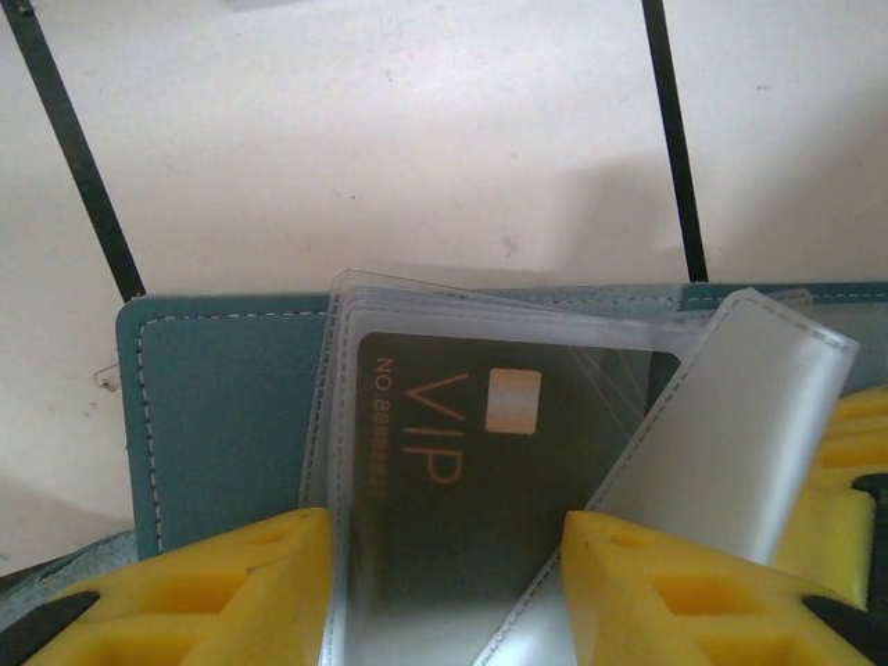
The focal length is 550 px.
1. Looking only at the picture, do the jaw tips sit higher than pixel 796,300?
no
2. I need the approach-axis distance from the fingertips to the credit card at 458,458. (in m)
0.006 meters
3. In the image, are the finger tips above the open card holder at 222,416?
no
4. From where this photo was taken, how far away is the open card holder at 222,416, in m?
0.094 meters
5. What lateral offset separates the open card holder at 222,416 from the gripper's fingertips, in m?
0.039 meters to the left
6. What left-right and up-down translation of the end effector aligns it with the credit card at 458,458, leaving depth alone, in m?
0.001 meters to the right, 0.012 meters up
